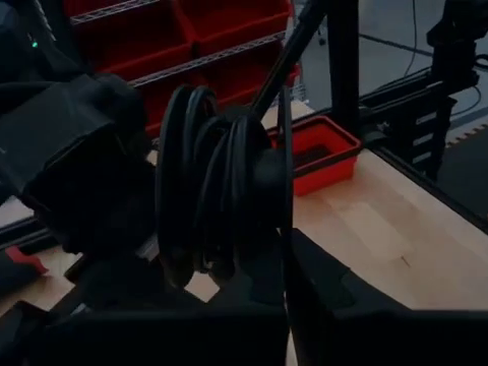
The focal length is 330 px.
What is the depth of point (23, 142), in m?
0.13
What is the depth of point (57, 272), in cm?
43.7
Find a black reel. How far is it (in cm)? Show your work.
Pixel: (224, 177)
Edge pixels: (157, 186), (292, 186)
Apparent span = 292 - 157 = 135 px
Actual span ≈ 4.3 cm
Distance from the camera = focal length × actual span / apparent span = 330 × 4.3 / 135 = 10.5 cm
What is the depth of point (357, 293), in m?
0.06
